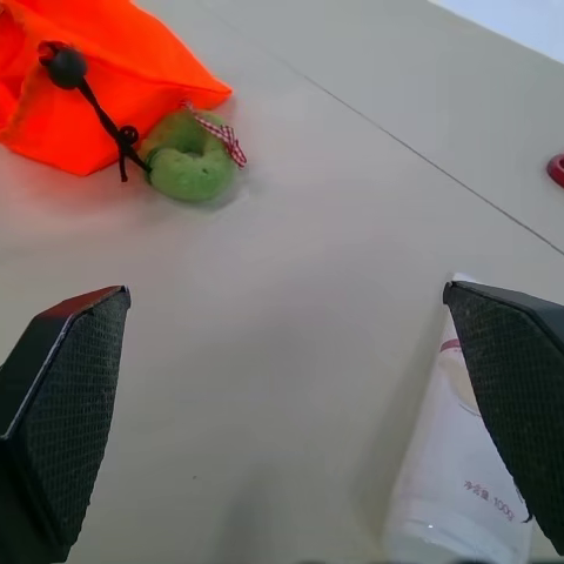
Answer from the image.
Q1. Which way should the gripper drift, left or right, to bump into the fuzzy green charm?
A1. left

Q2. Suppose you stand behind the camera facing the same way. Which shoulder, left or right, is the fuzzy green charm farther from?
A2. right

